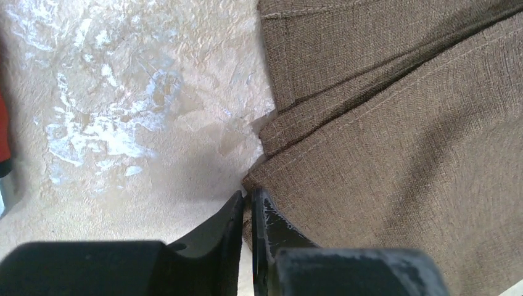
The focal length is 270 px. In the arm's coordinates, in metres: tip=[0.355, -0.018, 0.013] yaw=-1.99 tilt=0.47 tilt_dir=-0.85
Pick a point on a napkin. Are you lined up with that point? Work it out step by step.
Napkin: pixel (401, 154)
Going straight down, the gripper lands at: (251, 194)
Offset right in the picture ≈ 0.090 m
Offset up in the picture ≈ 0.018 m
Picture right, in the arm's axes = (cos(yaw), sin(yaw)) = (cos(-1.99), sin(-1.99)) = (-0.407, -0.913)
Picture up, in the arm's axes = (-sin(yaw), cos(yaw)) = (0.913, -0.407)
Move = offset right · picture right + offset up · picture up = 0.090 · (-0.407, -0.913) + 0.018 · (0.913, -0.407) = (-0.020, -0.089) m
Target = tip + move = (0.355, -0.018) + (-0.020, -0.089) = (0.335, -0.107) m
Length of the move = √((-0.020)² + (-0.089)²) = 0.091 m
Lined up (within 0.02 m)? 0.091 ≥ 0.02, so no
